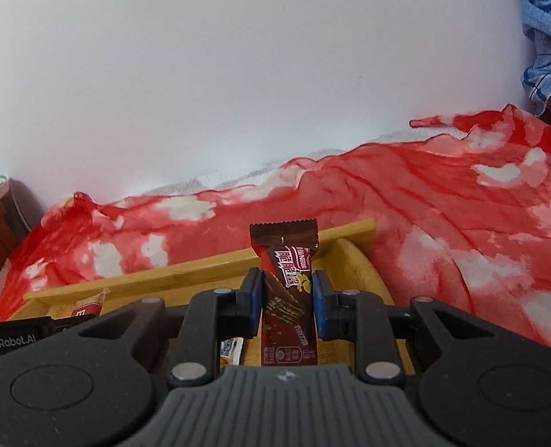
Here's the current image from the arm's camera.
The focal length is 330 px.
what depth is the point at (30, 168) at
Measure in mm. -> around 534 mm
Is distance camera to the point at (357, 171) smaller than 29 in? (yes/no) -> yes
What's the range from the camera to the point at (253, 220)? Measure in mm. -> around 335 mm
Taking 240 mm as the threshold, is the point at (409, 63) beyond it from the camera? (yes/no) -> yes
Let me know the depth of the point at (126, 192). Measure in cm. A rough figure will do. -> around 55 cm
